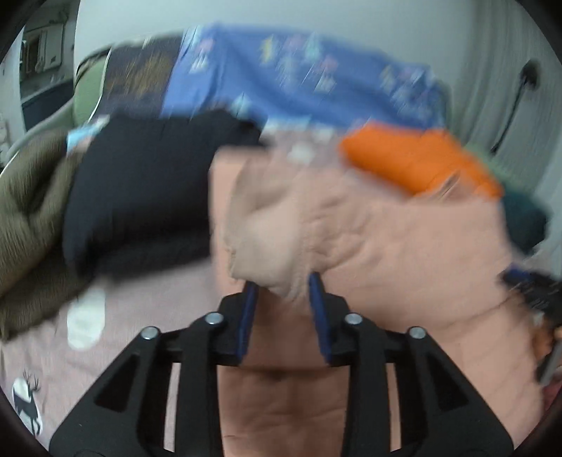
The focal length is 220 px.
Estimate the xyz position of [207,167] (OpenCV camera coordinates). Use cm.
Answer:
(-6.4, -4.7, 17.6)

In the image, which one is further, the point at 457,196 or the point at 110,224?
the point at 457,196

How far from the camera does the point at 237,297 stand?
94 millimetres

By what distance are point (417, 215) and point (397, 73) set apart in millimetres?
1091

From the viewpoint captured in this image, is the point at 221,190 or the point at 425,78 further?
the point at 425,78

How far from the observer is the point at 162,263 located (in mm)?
164

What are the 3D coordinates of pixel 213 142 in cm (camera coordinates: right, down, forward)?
(-6.8, -8.0, 19.9)

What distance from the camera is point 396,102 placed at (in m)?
0.856

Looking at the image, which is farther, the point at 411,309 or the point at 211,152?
the point at 211,152

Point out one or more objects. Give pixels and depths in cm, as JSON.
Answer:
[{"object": "black garment", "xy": [140, 196], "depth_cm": 13.9}, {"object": "pink quilted garment", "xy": [386, 246], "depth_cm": 16.7}]

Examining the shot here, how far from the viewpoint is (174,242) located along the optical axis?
166 millimetres

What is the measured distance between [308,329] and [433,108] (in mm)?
1338

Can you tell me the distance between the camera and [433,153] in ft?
1.091

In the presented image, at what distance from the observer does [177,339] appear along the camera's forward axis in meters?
0.069

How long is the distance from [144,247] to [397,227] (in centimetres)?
22.7

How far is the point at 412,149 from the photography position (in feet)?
1.166

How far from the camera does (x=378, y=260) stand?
0.156m

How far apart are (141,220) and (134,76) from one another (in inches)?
42.98
